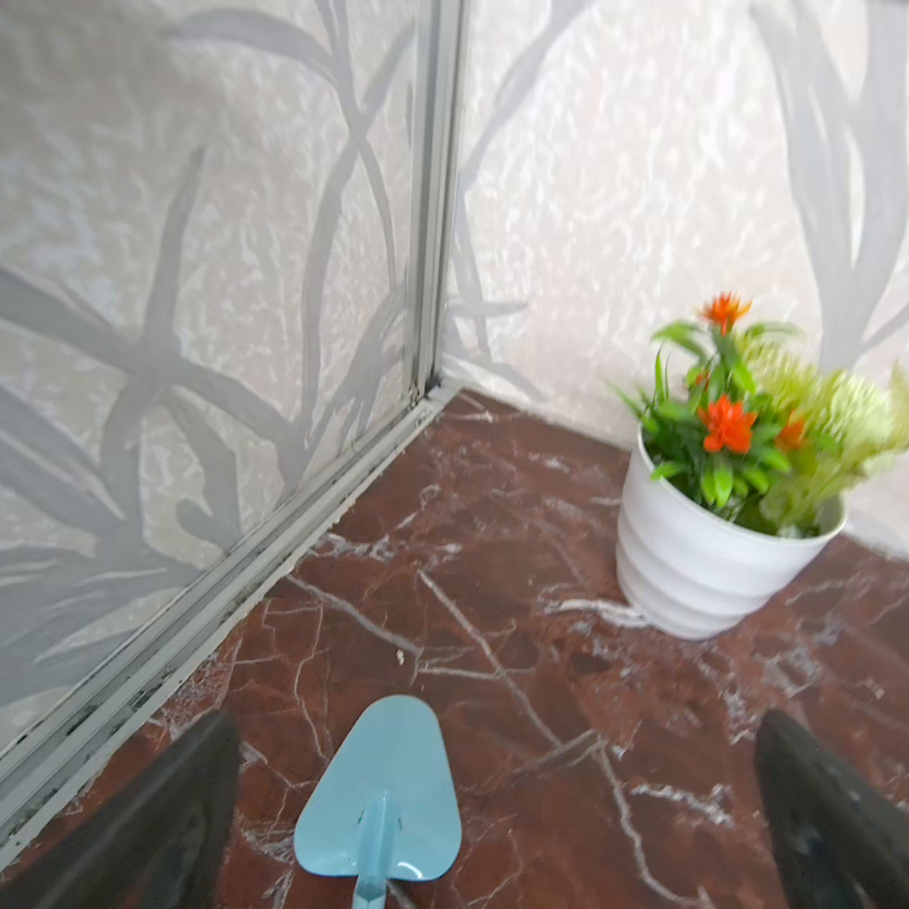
Would the potted plant at (760,440) be to the right of the fingers in this picture? Return a boolean.
Answer:
True
Does shifting the gripper rightward move it toward the blue trowel at (380,794)? Return a boolean.
Answer:
False
Does the blue trowel at (380,794) need to move down or up in the image so that it reaches the potted plant at (760,440)?
Answer:
Up
